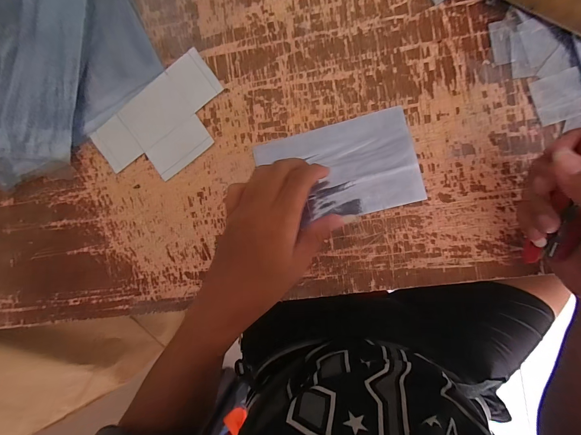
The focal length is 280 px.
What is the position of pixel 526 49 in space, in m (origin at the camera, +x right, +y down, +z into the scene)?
(0.243, -0.173, 0.288)

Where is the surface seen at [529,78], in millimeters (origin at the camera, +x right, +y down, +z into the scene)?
(248, -145, 291)

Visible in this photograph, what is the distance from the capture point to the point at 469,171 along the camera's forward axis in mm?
297

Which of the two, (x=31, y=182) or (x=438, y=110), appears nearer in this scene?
(x=438, y=110)

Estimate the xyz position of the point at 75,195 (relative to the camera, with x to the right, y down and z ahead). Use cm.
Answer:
(-27.2, -2.8, 35.5)

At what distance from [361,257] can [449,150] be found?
5.86 inches

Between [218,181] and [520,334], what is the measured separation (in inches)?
21.79

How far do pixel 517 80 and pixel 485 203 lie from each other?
0.133 meters

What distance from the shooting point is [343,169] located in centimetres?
30.4

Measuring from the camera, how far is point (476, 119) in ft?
0.975

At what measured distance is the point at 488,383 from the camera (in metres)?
0.441

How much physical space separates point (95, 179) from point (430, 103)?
0.408 metres

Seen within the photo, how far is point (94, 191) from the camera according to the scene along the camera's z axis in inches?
13.85

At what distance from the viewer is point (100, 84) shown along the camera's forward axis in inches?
13.47

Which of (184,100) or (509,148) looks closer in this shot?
(509,148)

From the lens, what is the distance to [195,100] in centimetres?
33.5

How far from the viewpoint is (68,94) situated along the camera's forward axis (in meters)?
0.343

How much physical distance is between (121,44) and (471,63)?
40.7cm

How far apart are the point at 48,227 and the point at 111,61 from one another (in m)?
0.225

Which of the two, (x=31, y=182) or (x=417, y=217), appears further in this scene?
(x=31, y=182)

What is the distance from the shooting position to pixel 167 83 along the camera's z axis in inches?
13.18
